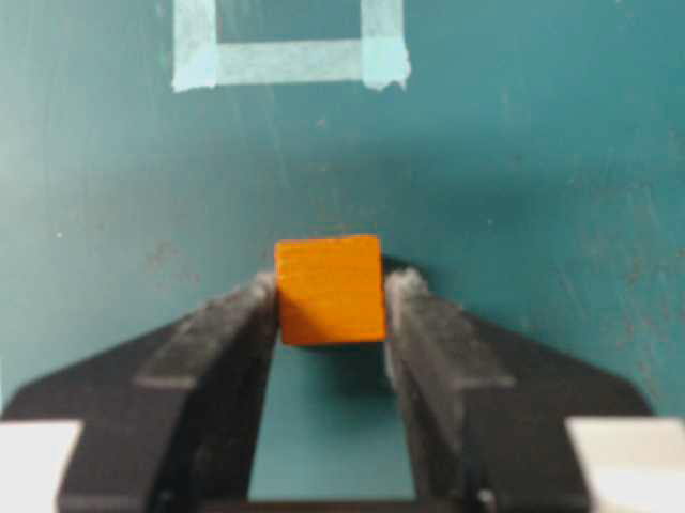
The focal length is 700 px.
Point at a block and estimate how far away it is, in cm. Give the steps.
Position in the image: (331, 289)
Edge pixels: (279, 295), (382, 287)
Span in the image = √((382 - 279)² + (295 - 287)²) = 103 px
True span ≈ 2.3 cm
Distance = focal length × true span / span in the image = 700 × 2.3 / 103 = 15.6 cm
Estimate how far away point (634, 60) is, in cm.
19.3
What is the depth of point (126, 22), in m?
0.193
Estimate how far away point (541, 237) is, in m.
0.185
